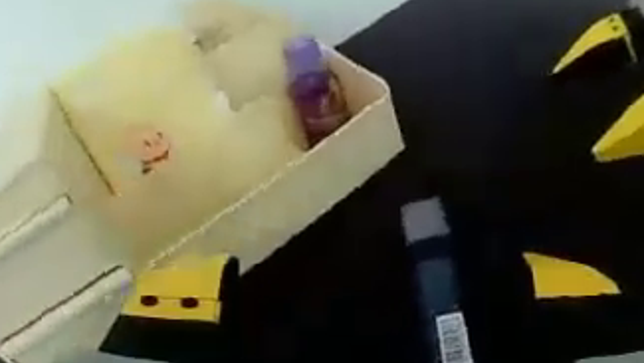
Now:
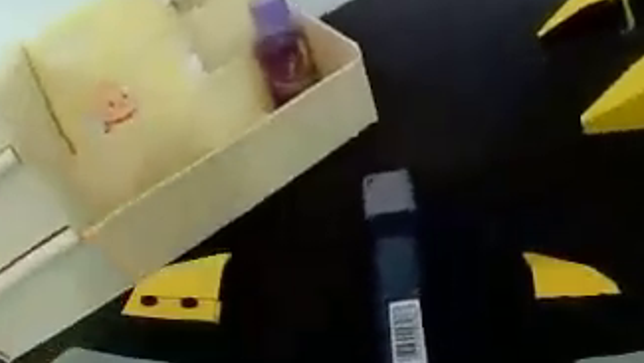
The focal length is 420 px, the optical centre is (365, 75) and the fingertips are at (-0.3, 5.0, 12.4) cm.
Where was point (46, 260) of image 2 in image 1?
[100, 297]
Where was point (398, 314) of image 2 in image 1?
[445, 326]
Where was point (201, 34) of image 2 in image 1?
[225, 71]
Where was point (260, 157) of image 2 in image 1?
[298, 192]
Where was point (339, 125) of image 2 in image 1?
[369, 157]
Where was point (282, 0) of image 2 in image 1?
[313, 43]
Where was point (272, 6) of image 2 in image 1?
[305, 50]
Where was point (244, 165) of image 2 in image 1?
[284, 200]
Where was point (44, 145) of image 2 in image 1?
[85, 187]
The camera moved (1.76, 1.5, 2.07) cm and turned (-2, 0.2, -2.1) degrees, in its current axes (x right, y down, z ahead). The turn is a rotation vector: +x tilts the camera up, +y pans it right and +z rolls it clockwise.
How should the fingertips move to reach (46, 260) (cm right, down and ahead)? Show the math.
Match in image 1: (100, 297)
Lens distortion: too large to triangulate
Depth ≈ 17.2 cm
Right of the camera ≈ -18.4 cm
Down from the camera ≈ 10.7 cm
From the fingertips = (right, down, depth) - fingertips = (-18.4, 10.7, 17.2) - (-0.3, 5.0, 12.4) = (-18.1, 5.7, 4.8) cm
Between the fingers? no
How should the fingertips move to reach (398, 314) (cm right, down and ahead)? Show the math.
Match in image 1: (445, 326)
Lens distortion: too large to triangulate
Depth ≈ 14.5 cm
Right of the camera ≈ 1.3 cm
Down from the camera ≈ 9.4 cm
From the fingertips = (right, down, depth) - fingertips = (1.3, 9.4, 14.5) - (-0.3, 5.0, 12.4) = (1.6, 4.4, 2.1) cm
Between the fingers? no
